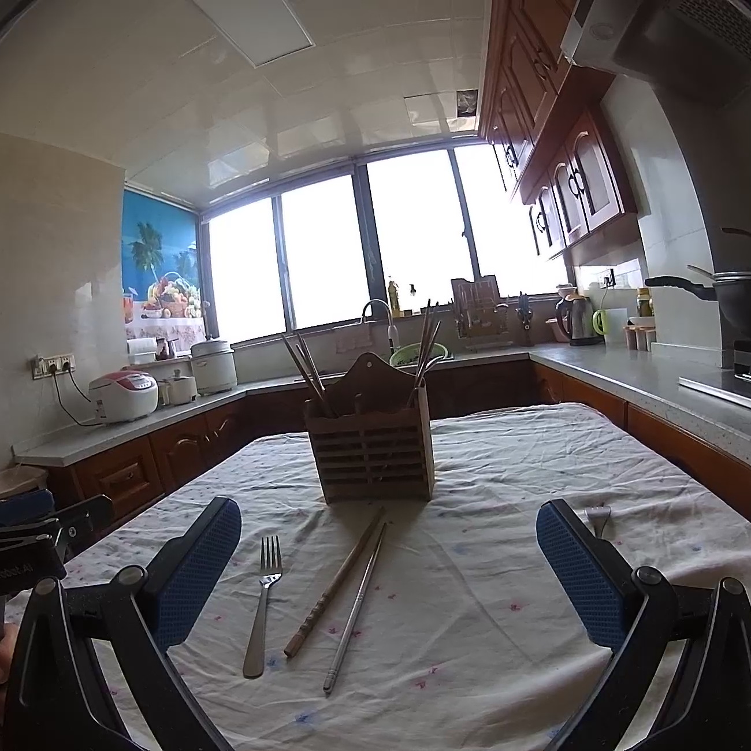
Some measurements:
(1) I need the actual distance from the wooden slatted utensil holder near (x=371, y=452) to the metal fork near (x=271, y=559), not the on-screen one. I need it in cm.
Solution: about 17.5 centimeters
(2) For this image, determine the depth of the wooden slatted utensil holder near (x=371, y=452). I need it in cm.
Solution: about 42.9 centimeters
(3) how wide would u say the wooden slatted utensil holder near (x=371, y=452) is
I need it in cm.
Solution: about 15.1 centimeters
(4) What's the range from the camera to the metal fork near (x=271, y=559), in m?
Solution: about 0.325 meters
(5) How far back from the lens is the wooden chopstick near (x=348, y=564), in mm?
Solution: about 304 millimeters
